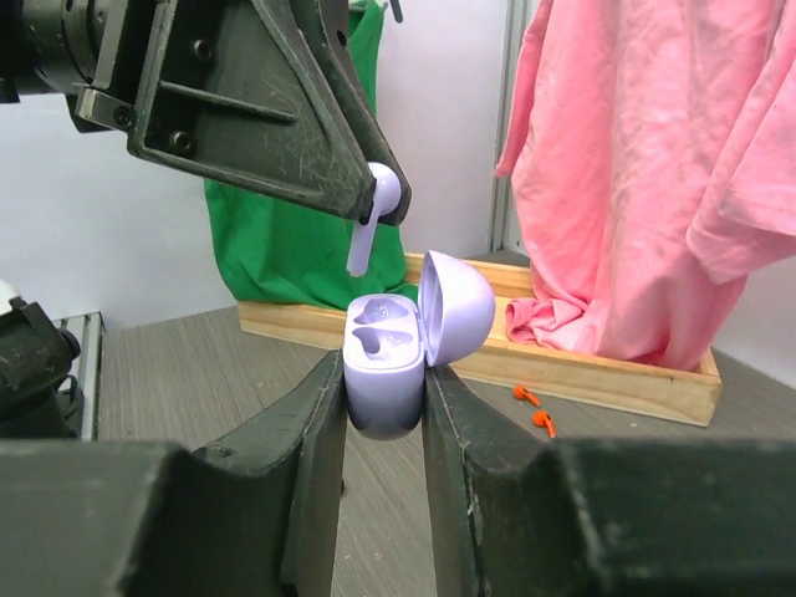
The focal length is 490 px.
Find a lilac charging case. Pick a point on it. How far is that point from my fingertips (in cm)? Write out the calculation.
Where the fingertips would meet: pixel (384, 362), depth ≈ 14.9 cm
Lilac charging case: pixel (396, 336), depth ≈ 12.7 cm
Ahead = object depth − fingertip depth = 12.7 − 14.9 = -2.2 cm
Right of the fingertips ≈ 0.3 cm
Down from the fingertips ≈ -0.9 cm
Distance = √(ahead² + right² + down²) = √((-2.2)² + 0.3² + (-0.9)²) = 2.4 cm
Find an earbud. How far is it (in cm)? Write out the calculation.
Location: (388, 185)
Edges: (363, 275), (387, 167)
Apparent size = √((387 − 363)² + (275 − 167)²) = 111 px
Real size ≈ 3.2 cm
Depth = focal length × real size / apparent size = 490 × 3.2 / 111 = 14.1 cm
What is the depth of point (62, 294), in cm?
68.7
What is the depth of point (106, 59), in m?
0.15
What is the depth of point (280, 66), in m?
0.14
